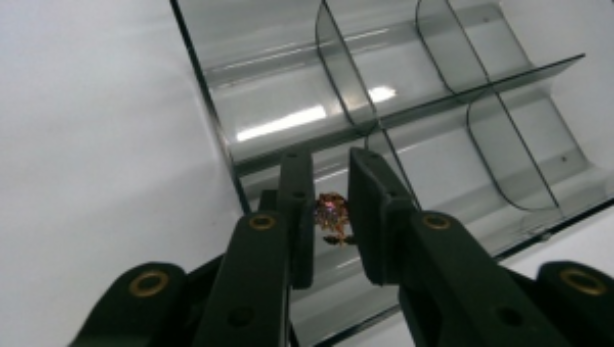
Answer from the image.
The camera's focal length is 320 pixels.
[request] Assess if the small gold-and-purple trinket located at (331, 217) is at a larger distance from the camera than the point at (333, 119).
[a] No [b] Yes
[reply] [a]
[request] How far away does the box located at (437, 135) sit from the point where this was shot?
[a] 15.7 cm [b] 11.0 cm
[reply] [a]
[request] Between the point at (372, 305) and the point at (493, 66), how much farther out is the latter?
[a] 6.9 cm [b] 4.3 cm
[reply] [b]
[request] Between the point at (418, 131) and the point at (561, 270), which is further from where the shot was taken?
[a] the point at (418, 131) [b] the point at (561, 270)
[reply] [a]
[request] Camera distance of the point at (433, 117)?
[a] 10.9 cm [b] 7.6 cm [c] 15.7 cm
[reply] [c]
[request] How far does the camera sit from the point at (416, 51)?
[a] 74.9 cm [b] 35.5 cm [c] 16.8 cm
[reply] [c]
